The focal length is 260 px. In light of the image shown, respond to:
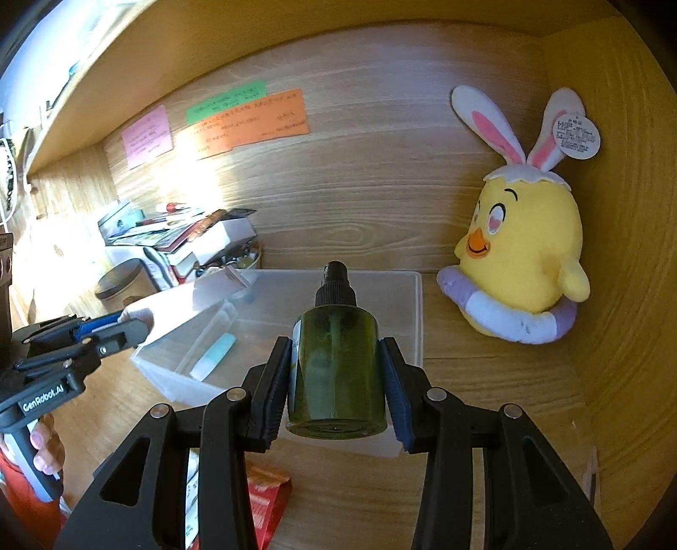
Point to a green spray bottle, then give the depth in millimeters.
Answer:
(337, 372), 91 millimeters

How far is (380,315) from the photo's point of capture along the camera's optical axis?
282 mm

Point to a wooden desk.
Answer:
(487,380)

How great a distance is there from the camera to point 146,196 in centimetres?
40.2

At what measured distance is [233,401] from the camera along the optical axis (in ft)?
0.234

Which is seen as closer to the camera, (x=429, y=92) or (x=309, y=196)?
(x=429, y=92)

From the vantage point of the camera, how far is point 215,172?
353mm

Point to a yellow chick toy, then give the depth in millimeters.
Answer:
(525, 254), 171 millimeters

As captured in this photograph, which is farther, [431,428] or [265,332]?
[265,332]

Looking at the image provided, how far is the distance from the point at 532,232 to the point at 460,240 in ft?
0.521

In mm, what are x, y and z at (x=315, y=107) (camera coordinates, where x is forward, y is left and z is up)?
(273, 23, 215)

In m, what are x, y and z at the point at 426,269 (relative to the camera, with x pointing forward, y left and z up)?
(0.367, -0.136, 0.017)

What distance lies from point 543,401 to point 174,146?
1.960ft

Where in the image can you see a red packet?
(271, 504)

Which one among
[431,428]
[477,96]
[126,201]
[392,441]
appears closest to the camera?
[431,428]

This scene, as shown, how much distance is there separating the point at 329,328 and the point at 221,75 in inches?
14.80

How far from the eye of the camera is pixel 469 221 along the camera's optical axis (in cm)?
31.0

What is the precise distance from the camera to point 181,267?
1.140 ft

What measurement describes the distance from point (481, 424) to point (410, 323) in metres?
0.216

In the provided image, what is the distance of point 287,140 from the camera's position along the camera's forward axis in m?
0.306

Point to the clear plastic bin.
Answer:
[417, 321]

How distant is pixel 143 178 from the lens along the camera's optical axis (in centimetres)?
38.0
